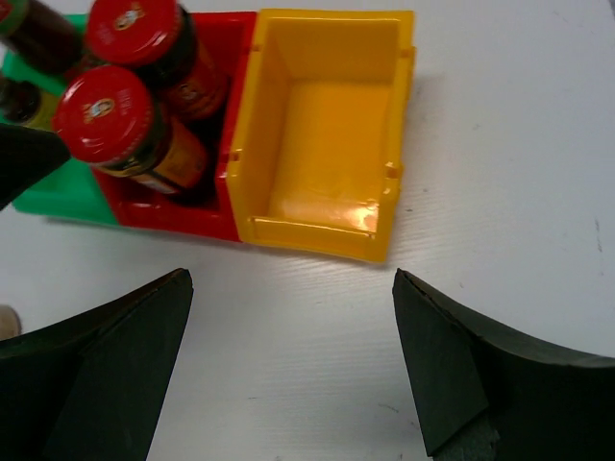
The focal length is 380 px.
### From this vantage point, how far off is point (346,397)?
The depth is 30.7 centimeters.

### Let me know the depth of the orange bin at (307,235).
It's about 29.4 centimeters away.

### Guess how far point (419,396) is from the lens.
I'd say 11.4 centimeters.

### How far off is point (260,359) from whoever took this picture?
I'd say 32.8 centimeters.

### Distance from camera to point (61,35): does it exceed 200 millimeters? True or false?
True.

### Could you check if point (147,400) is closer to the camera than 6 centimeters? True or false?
False.

